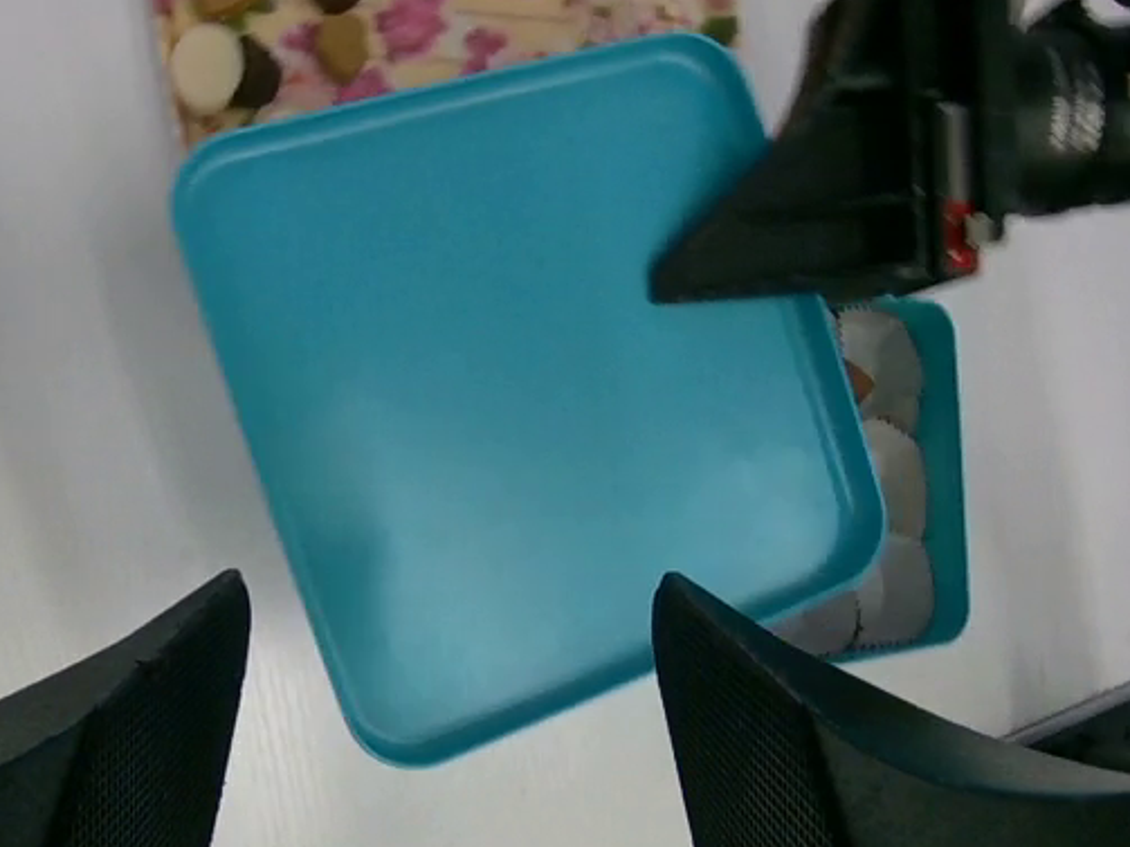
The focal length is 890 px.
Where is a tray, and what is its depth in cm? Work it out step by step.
Pixel: (495, 439)
Edges: (434, 89), (642, 673)
Size in the image = √((642 − 434)² + (673 − 89)²) = 620 px
Actual size ≈ 18.6 cm
Distance = focal length × actual size / size in the image = 890 × 18.6 / 620 = 26.7 cm
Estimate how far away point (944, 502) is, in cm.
47.1
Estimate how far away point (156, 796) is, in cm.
10.3
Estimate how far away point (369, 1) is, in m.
0.40
